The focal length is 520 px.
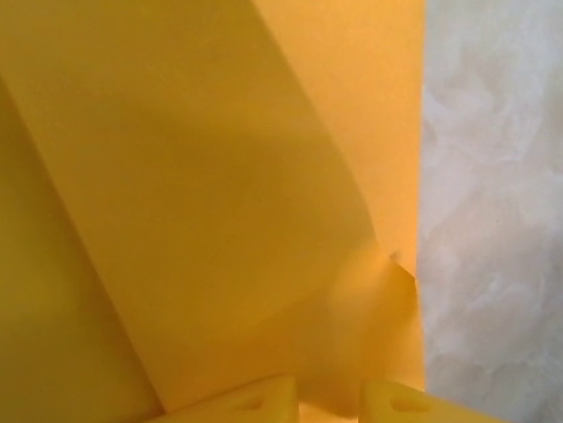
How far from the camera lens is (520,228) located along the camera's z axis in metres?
0.122

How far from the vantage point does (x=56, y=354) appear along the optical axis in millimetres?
67

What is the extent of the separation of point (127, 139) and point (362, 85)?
0.121ft

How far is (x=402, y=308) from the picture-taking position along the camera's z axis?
4.00 inches

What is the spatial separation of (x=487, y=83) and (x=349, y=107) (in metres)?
0.037

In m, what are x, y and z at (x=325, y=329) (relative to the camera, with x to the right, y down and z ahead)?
(0.008, 0.021, 0.091)

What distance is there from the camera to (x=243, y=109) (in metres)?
0.070

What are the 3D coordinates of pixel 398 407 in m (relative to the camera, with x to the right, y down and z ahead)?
(0.018, 0.030, 0.078)

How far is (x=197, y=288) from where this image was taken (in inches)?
2.93

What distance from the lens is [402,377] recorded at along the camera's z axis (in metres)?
0.108

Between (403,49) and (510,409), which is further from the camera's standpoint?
(510,409)

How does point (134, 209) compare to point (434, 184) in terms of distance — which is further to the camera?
point (434, 184)

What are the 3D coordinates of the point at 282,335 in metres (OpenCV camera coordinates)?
(0.000, 0.020, 0.085)

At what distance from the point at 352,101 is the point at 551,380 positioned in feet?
0.434

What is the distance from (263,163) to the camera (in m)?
0.074

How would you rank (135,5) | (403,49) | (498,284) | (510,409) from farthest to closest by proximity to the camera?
(510,409) > (498,284) > (403,49) > (135,5)

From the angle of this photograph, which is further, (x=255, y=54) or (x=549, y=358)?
(x=549, y=358)

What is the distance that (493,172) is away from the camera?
0.109 m

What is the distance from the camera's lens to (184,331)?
75 millimetres

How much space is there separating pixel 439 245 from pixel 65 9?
0.080m

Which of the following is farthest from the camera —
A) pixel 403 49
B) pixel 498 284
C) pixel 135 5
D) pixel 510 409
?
pixel 510 409

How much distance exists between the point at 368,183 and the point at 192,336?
3.7cm
